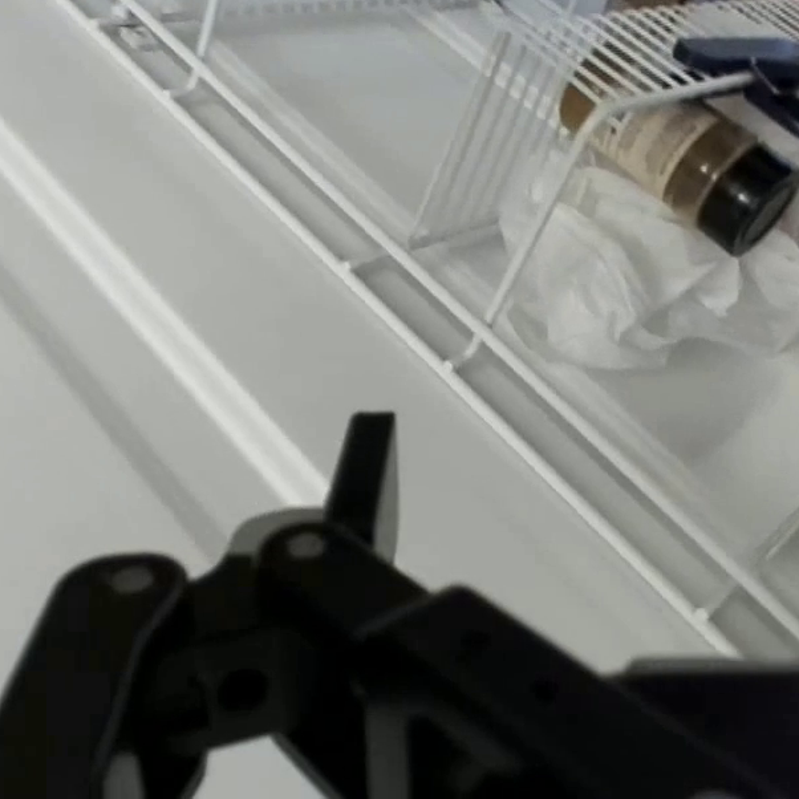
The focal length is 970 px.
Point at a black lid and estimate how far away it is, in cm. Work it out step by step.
Position in the image: (745, 203)
Opposite edges: (715, 242), (780, 158)
Apparent size = √((780 − 715)² + (242 − 158)²) = 106 px
Real size ≈ 4.1 cm
Depth = focal length × real size / apparent size = 970 × 4.1 / 106 = 37.5 cm
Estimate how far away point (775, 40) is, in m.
0.423
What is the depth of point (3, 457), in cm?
30.6
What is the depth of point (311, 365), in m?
0.367
